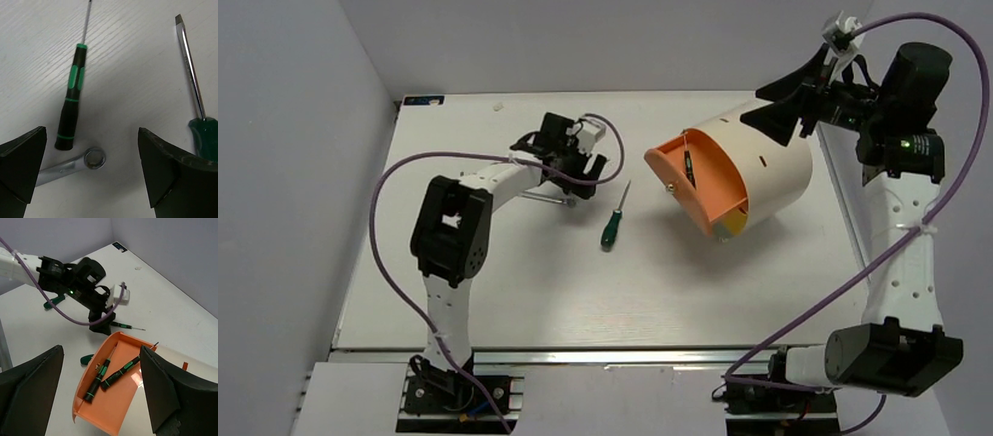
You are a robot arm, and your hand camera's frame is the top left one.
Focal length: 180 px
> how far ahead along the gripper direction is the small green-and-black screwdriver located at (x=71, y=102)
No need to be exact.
3 cm along the approach axis.
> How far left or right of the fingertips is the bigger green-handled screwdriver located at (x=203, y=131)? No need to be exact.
Should be 10 cm right.
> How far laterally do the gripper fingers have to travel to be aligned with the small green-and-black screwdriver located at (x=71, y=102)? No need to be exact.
It comes to 2 cm left.
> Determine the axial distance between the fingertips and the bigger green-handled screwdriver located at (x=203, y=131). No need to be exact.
Estimated 1 cm.
